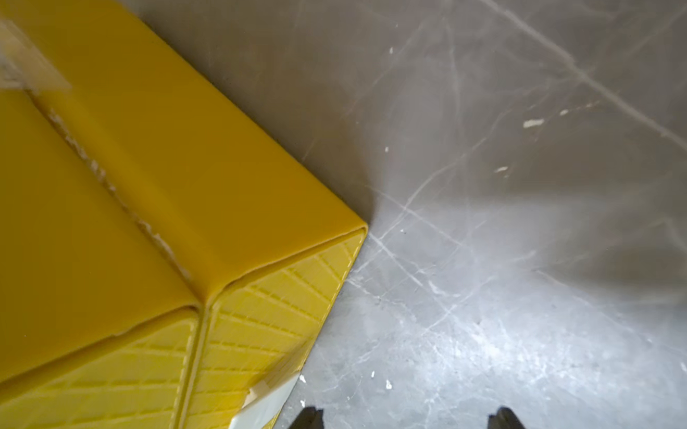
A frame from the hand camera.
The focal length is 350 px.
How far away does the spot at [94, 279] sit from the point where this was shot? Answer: 9.1cm or so.
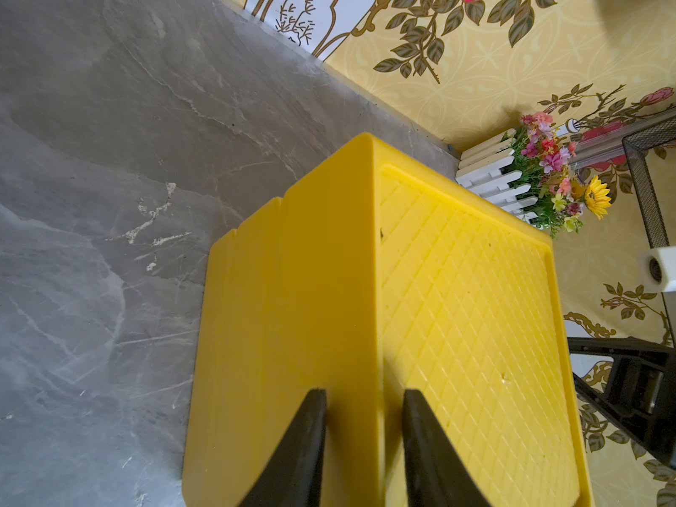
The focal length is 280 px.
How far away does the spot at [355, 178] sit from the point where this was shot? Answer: 9.7cm or so.
